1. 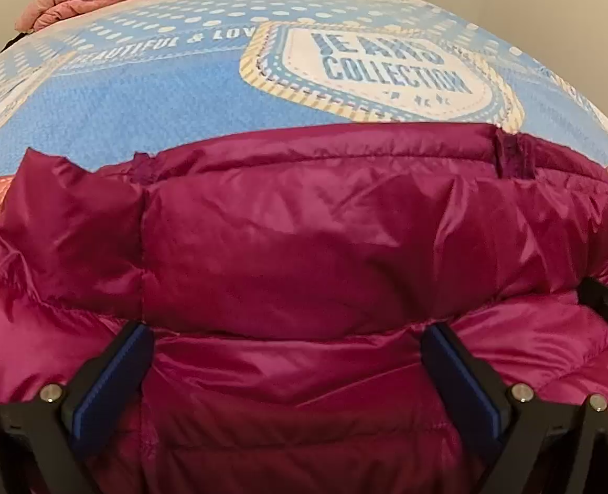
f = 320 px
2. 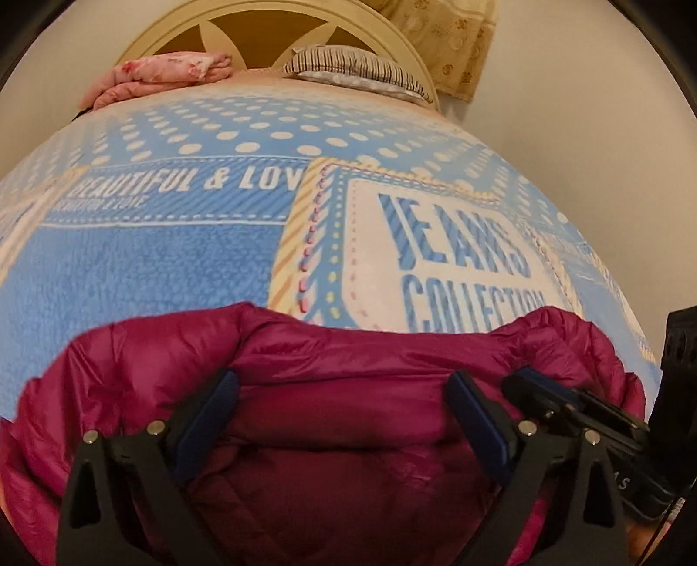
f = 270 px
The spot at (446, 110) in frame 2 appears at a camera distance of 1.22 meters.
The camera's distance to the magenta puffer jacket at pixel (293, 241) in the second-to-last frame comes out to 0.10 meters.
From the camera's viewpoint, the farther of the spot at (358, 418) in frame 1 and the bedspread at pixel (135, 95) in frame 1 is the bedspread at pixel (135, 95) in frame 1.
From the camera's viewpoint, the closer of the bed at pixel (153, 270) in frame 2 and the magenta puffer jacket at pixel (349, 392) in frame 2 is the magenta puffer jacket.
